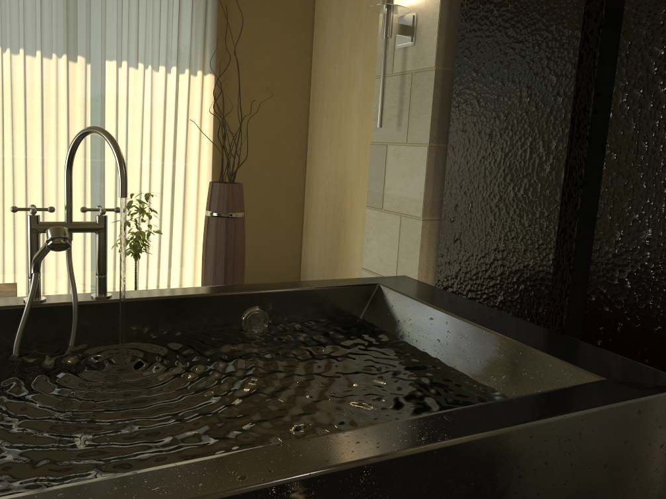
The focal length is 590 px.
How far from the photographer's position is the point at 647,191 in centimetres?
160

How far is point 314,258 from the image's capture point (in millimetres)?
4130

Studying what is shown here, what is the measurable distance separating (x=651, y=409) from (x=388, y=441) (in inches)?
23.7

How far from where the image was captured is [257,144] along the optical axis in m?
4.01

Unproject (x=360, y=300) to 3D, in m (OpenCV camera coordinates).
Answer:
(0.09, 0.17, 1.96)

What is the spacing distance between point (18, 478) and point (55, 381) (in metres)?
0.39

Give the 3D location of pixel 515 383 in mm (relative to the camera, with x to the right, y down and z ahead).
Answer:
(431, 316, 1389)

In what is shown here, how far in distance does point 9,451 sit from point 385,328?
3.64ft

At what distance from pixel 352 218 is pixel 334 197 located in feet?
0.88

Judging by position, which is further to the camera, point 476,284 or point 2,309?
point 476,284

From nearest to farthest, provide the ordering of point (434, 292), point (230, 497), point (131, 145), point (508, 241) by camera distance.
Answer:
point (230, 497)
point (434, 292)
point (508, 241)
point (131, 145)

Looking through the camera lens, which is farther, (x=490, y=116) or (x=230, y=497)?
(x=490, y=116)

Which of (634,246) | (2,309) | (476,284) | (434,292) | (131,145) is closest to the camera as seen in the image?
(2,309)

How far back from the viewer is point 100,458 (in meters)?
1.02

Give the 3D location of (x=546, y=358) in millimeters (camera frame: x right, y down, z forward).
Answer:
(494, 250, 1354)

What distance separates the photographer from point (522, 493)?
1.02m

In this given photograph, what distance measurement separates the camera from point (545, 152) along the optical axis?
1.91 metres

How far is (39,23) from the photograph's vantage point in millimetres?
3263

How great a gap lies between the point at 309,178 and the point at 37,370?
2961 millimetres

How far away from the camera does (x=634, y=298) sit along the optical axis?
5.39ft

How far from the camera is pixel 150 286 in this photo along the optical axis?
379cm

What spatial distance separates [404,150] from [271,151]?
169 centimetres
